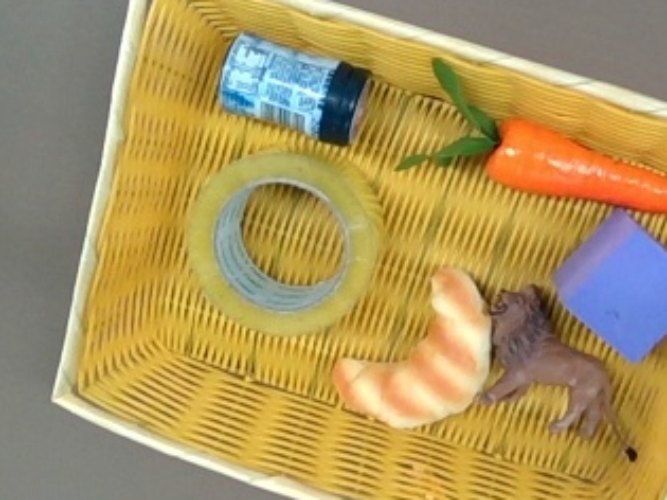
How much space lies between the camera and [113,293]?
54.8 cm

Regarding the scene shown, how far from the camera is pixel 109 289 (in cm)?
54.2

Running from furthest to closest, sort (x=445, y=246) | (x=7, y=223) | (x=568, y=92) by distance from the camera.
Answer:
(x=7, y=223) → (x=445, y=246) → (x=568, y=92)

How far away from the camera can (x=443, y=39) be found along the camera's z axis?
44.1cm

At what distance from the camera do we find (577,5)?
48.4 centimetres

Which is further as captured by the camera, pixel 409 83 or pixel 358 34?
pixel 409 83

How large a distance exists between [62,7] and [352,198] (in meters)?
0.23

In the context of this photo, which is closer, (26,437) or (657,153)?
(657,153)

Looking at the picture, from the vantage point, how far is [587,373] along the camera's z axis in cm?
49.6

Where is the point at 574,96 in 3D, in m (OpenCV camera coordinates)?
(0.132, -0.085, 0.436)

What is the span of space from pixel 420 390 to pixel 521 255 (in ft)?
0.36

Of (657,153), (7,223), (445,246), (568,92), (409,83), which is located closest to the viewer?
(568,92)

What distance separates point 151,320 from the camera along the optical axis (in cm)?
57.9

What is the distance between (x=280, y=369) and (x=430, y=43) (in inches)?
9.81

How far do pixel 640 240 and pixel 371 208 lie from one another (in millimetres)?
162

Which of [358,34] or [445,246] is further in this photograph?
[445,246]

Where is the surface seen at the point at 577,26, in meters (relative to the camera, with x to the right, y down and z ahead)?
(0.149, -0.137, 0.487)

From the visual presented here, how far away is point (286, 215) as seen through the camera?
54.8 cm

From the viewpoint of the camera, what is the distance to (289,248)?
0.55m

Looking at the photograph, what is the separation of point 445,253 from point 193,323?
0.587ft

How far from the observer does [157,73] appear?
1.644 feet

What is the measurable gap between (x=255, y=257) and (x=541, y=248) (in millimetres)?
188

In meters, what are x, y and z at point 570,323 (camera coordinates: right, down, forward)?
(0.153, 0.047, 0.513)
